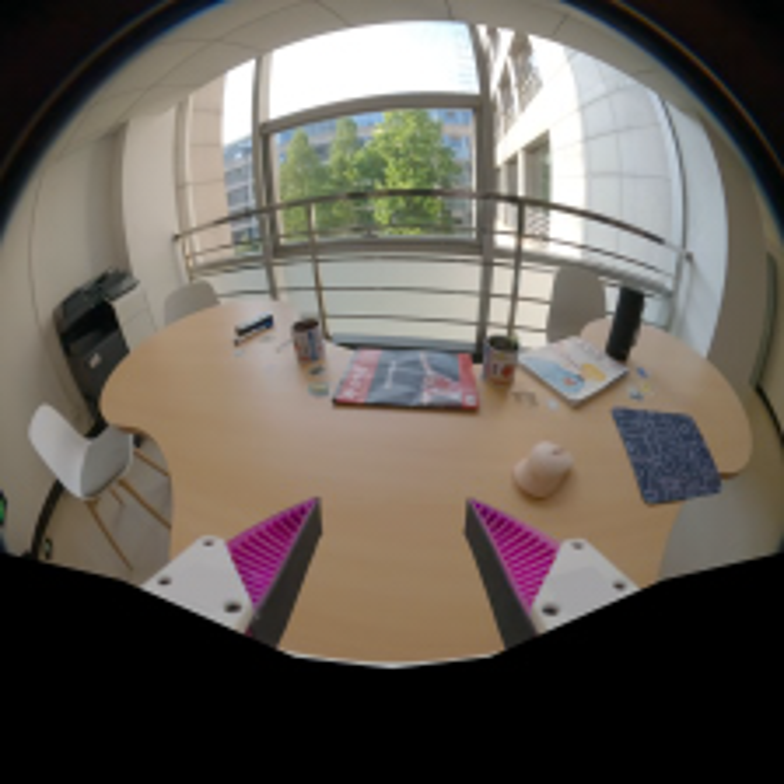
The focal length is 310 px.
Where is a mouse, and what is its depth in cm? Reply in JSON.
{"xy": [544, 467], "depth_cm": 39.8}
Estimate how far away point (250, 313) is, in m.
1.059
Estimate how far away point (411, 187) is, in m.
1.570
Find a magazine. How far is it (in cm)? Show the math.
Position in the image: (407, 376)
Opposite edges: (345, 376), (474, 382)
Apparent size = √((474 - 345)² + (382 - 376)²) = 129 px
Physical size ≈ 27.8 cm
Depth = focal length × physical size / apparent size = 310 × 27.8 / 129 = 66.8 cm
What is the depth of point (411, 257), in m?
1.817
